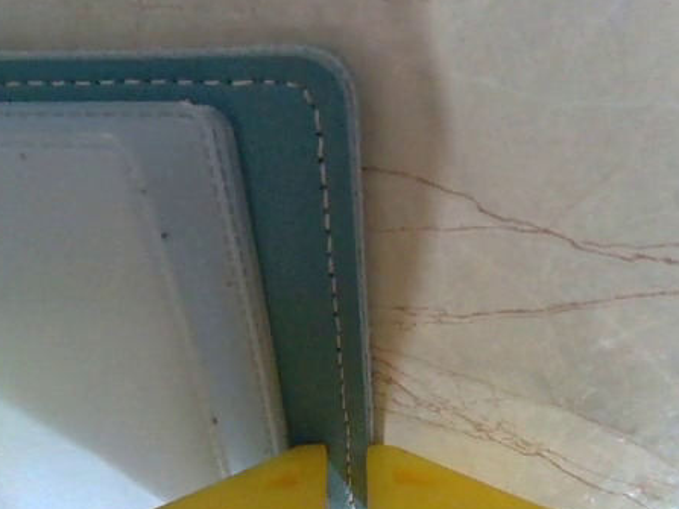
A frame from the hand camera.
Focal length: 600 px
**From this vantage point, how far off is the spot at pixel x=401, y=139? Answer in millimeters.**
~65 mm

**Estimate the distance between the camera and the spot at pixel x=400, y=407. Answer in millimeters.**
~86 mm

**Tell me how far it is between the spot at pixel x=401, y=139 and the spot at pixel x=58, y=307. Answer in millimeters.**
~49 mm

